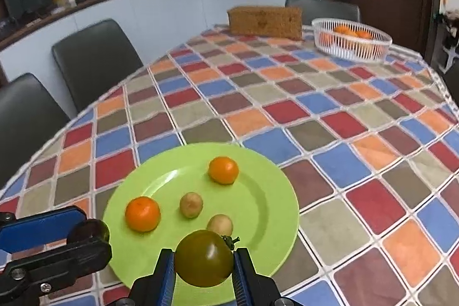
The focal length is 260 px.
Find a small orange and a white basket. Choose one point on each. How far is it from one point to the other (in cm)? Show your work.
Small orange: at (142, 211), depth ≈ 26.7 cm
White basket: at (354, 48), depth ≈ 56.8 cm
Gap across the image ≈ 65.0 cm
Depth gap = 56.8 - 26.7 = 30.1 cm
Distance = √(gap across the image² + depth gap²) = √(65.0² + 30.1²) = 71.6 cm
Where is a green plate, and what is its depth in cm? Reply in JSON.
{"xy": [261, 207], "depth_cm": 28.1}
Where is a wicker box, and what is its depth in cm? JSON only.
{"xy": [282, 22], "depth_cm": 69.2}
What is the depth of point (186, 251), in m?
0.114
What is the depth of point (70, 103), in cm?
96.0
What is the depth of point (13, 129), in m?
0.661
